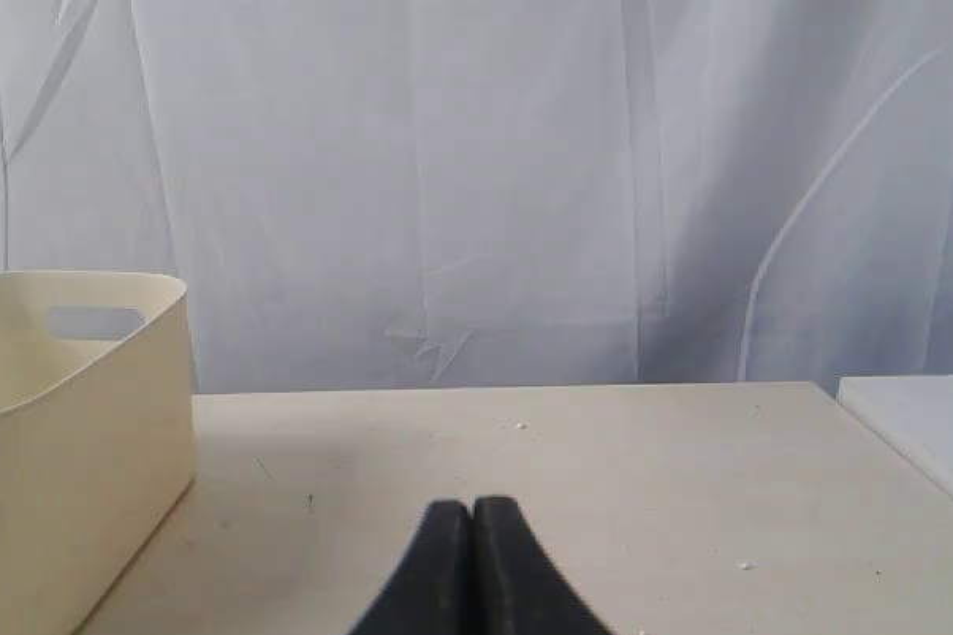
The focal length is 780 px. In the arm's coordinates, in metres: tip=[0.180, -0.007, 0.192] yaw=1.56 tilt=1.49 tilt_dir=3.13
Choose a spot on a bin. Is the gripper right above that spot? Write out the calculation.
Bin: at (56, 460)
Where the gripper would land: below the image
Error right in the image ≈ -0.189 m
Error up in the image ≈ 0.221 m
Image right, in the arm's axes = (cos(yaw), sin(yaw)) = (cos(1.56), sin(1.56)) = (0.011, 1.000)
Image up, in the arm's axes = (-sin(yaw), cos(yaw)) = (-1.000, 0.011)
Move = error right × image right + error up × image up = -0.189 × (0.011, 1.000) + 0.221 × (-1.000, 0.011) = (-0.223, -0.187) m
Goal = tip + move = (0.180, -0.007) + (-0.223, -0.187) = (-0.043, -0.194) m
Length of the move = √((-0.223)² + (-0.187)²) = 0.291 m
Lined up (within 0.02 m)? 0.291 ≥ 0.02, so no
